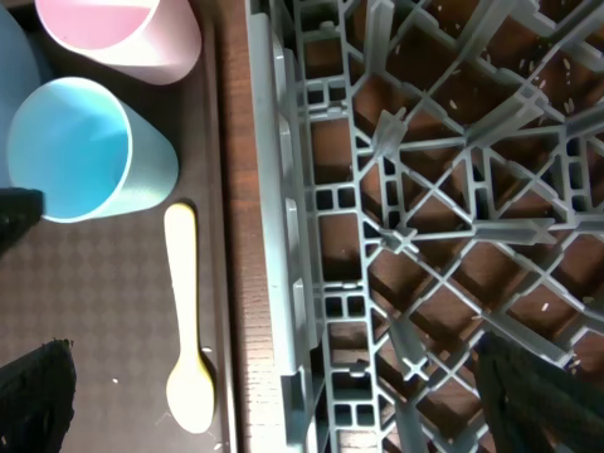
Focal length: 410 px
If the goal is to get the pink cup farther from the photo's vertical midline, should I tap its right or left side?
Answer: Right
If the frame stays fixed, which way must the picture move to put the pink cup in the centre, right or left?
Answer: Right
